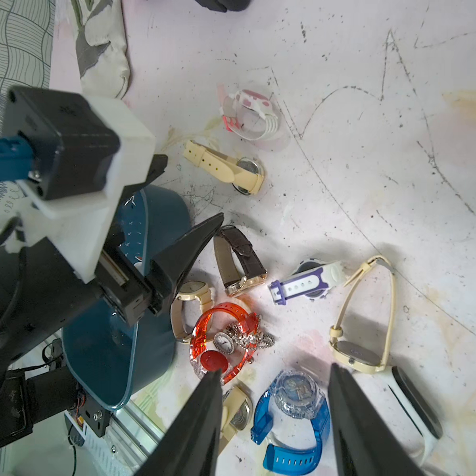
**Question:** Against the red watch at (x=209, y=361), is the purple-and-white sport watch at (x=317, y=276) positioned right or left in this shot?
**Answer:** right

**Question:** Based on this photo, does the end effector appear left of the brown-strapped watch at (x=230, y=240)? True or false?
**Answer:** false

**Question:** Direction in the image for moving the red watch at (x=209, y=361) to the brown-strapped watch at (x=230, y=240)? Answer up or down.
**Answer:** up

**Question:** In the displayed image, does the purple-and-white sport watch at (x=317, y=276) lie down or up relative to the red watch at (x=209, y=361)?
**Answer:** up

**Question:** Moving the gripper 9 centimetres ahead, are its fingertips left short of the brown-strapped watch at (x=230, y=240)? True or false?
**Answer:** true

